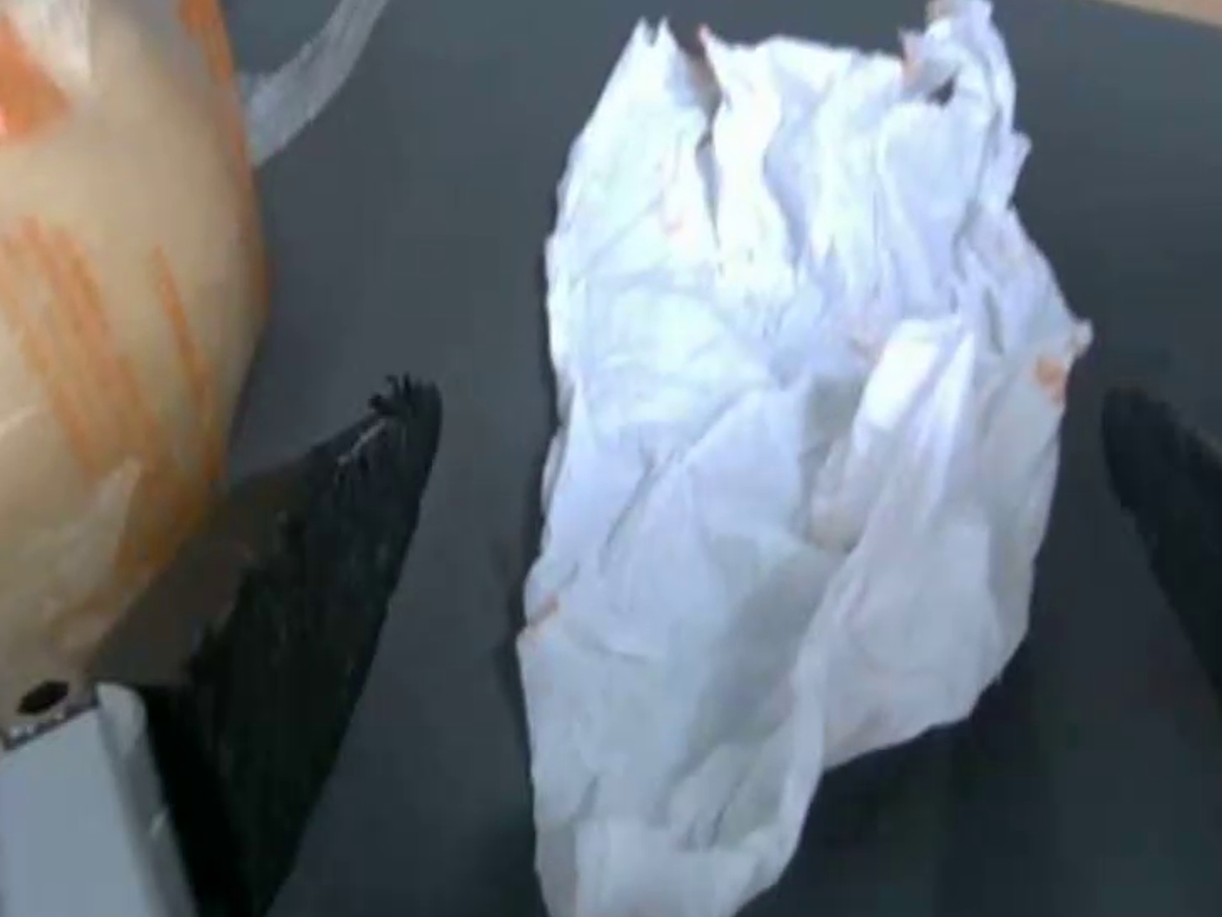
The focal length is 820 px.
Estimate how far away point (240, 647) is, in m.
0.078
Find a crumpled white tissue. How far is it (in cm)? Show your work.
Pixel: (784, 483)
Endpoints: (549, 452), (1054, 488)
Size in pixels = √((1054 − 549)² + (488 − 452)²) = 506 px
Actual size ≈ 7.5 cm
Distance = focal length × actual size ÷ size in pixels = 820 × 7.5 ÷ 506 = 12.2 cm
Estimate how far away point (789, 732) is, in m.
0.097
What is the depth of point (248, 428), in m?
0.125
